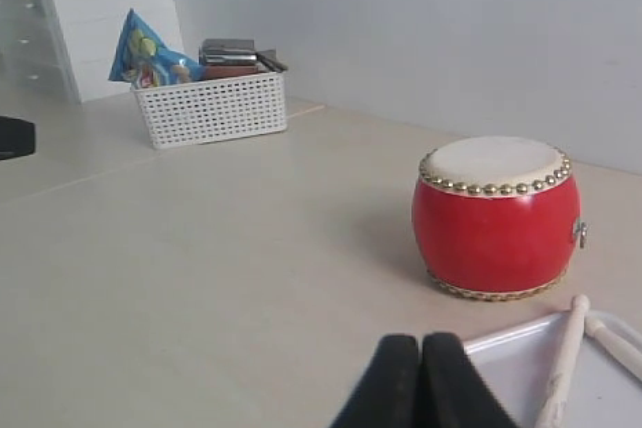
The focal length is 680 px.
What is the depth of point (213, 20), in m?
1.345
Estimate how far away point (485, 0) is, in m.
0.847
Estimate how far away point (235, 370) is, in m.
0.495
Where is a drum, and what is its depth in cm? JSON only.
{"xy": [500, 228], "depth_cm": 51.4}
